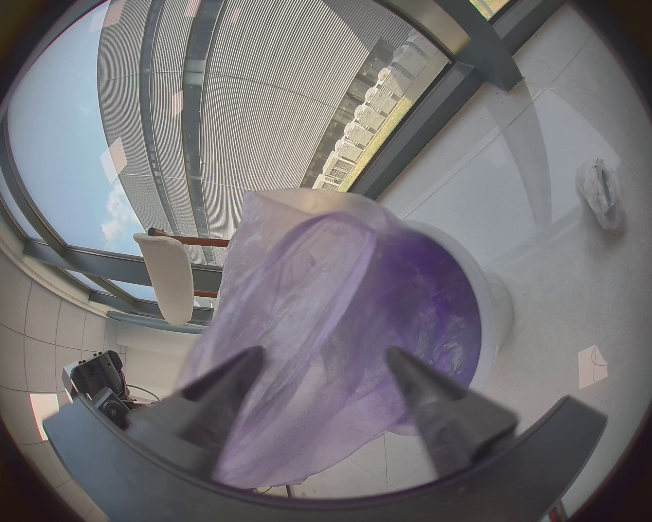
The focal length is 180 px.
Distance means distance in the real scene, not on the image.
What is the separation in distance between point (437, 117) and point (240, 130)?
1.754ft

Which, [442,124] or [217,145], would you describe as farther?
[217,145]

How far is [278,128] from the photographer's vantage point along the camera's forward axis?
0.427 m

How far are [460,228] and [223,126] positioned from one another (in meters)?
0.664

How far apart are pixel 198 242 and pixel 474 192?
0.788m

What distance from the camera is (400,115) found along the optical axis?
387 millimetres

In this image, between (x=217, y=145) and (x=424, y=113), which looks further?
(x=217, y=145)

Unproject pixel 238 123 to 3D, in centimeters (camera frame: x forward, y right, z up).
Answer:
(39.4, -24.7, 39.6)

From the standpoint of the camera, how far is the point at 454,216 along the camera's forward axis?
319 mm

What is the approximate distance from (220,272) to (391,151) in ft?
3.794

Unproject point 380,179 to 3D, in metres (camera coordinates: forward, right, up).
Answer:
(0.490, 0.168, 0.249)

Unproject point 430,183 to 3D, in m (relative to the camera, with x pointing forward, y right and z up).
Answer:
(0.376, 0.264, 0.196)

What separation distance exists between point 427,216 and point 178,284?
0.847 m

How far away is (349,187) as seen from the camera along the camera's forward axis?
2.080 feet

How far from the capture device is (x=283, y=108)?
0.376m

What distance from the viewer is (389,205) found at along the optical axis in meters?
0.510

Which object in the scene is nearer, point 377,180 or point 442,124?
point 442,124

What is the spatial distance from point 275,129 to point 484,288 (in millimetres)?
577

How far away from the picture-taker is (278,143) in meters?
0.468

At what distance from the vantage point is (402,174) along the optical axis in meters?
0.463

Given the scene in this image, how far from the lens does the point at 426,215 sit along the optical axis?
38.7cm
